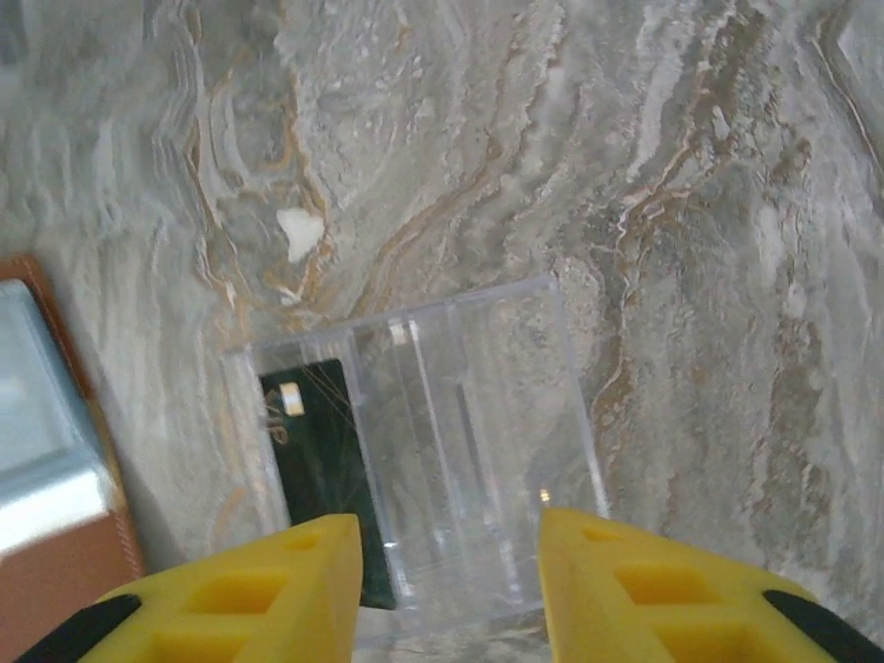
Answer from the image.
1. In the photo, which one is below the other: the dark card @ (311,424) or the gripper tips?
the gripper tips
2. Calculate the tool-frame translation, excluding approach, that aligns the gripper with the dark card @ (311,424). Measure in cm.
4.6 centimeters left and 3.6 centimeters down
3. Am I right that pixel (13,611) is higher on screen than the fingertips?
no
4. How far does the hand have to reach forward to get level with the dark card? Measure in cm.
8.5 centimeters
